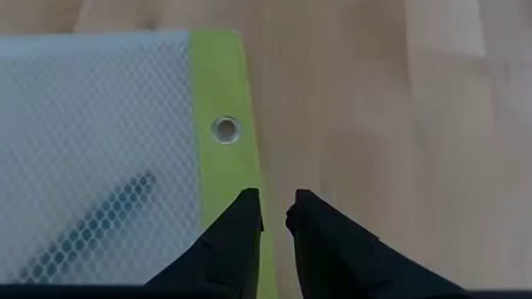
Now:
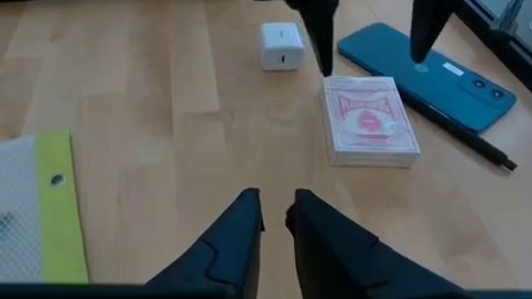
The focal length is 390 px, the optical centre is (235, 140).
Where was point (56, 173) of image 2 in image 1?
[225, 115]
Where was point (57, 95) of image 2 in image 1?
out of view
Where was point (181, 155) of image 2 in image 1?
[424, 129]
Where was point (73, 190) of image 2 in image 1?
[255, 156]
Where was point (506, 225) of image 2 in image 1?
out of view
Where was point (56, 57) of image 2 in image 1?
out of view
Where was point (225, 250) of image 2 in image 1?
on the gripper
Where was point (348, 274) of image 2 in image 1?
on the gripper
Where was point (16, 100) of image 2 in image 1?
out of view
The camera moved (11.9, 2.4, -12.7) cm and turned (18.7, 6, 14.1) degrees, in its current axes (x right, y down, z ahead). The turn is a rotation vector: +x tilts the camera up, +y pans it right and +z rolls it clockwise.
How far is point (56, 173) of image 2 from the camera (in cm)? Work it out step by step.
Same point in image 1: (225, 115)
Lens distortion: small
Without the rotation = (225, 115) rotated by (-18.7, -6, -14.1) degrees = (193, 252)
Shift in x = 193 − 56 = 137 px
Pixels from centre = 193 − 235 = -42 px
Depth = (focal length × move right − pixels from centre × move ahead) / shift = (390 × 11.9 − (-42) × (-12.7)) / 137 = (4641 − 533.4) / 137 = 4107.6 / 137 = 30.0 cm
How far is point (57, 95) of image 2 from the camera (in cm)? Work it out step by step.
Same point in image 1: out of view, so can't triangulate
Depth by eye ≈ 36.3 cm
